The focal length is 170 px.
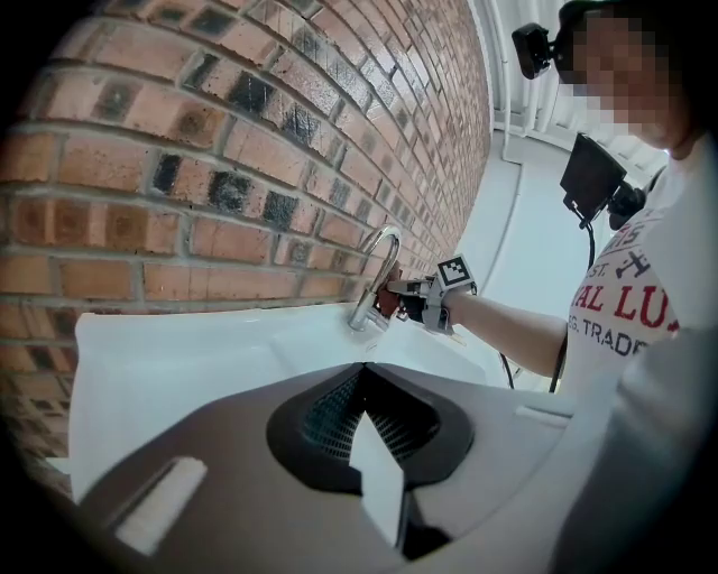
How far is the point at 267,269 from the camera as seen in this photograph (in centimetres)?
24.8

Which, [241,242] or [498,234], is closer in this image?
[241,242]

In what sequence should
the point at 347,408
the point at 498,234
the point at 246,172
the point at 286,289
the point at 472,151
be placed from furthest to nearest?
the point at 498,234
the point at 472,151
the point at 286,289
the point at 246,172
the point at 347,408

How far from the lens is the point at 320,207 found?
27.0 cm

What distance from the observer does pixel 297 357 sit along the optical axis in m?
0.271

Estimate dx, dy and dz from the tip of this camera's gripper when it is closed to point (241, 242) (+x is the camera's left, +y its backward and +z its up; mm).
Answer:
(169, -90, 111)

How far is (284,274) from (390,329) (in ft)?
1.226

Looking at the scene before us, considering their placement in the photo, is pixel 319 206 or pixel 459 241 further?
pixel 459 241

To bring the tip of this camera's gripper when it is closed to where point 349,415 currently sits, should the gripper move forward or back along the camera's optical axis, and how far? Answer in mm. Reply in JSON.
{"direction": "back", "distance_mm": 23}

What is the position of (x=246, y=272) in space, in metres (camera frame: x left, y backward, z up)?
(0.168, -0.223, 0.018)

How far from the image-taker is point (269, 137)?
15.7cm

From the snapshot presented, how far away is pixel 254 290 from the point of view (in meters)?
0.245

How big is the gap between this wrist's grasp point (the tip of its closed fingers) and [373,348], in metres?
0.320

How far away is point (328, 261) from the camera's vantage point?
34.4 centimetres

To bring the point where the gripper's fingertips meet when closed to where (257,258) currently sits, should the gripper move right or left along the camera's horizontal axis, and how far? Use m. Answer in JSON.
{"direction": "left", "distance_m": 0.160}

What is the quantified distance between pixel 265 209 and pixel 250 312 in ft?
0.541

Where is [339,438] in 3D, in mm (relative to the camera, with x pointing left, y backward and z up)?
(12, -76, -87)

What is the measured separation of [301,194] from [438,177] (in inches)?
22.43

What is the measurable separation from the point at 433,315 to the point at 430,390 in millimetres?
283

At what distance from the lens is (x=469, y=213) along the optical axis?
1305mm

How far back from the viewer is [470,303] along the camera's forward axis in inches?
11.37

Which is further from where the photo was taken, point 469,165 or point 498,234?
point 498,234

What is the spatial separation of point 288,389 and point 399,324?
0.532 metres

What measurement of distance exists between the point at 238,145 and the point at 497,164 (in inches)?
84.70

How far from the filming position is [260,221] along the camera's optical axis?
20.7cm

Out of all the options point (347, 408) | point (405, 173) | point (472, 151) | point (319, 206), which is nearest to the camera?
point (347, 408)

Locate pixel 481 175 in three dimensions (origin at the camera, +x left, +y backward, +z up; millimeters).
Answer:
(-1142, -1218, 1032)
